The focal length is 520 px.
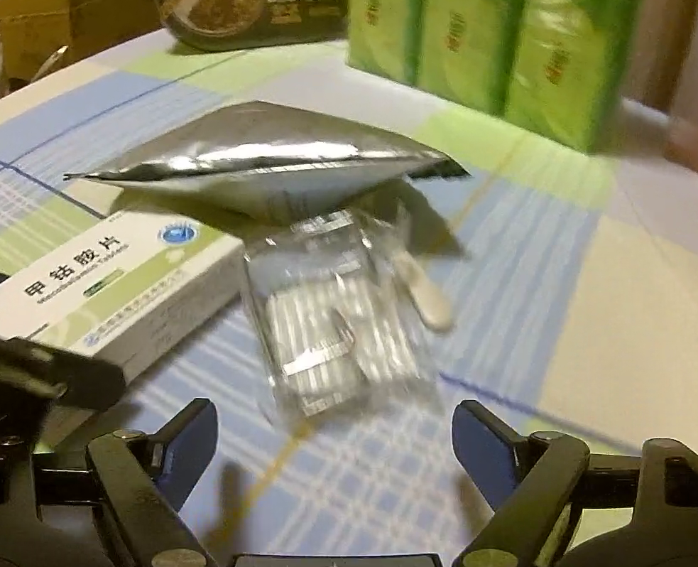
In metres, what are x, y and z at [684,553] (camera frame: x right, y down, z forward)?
(0.044, 0.035, 0.053)

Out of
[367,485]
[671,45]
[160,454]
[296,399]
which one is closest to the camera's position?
[160,454]

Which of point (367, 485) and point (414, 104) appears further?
point (414, 104)

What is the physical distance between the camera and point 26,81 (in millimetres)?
963

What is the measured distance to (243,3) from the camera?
0.471 meters

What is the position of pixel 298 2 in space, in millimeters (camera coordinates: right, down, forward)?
(-50, -289, 494)

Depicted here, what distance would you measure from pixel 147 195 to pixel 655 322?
27.1cm

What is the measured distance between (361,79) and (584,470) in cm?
43.0

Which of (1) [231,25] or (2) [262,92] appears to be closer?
(2) [262,92]

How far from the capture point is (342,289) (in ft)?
0.748

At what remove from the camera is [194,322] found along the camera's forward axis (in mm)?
217

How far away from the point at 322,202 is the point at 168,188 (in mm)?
75

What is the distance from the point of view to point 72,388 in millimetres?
151

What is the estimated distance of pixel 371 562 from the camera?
0.193 feet

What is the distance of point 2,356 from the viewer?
117mm

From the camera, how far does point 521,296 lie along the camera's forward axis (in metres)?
0.252

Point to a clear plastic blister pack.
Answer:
(336, 330)

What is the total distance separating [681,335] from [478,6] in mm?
284
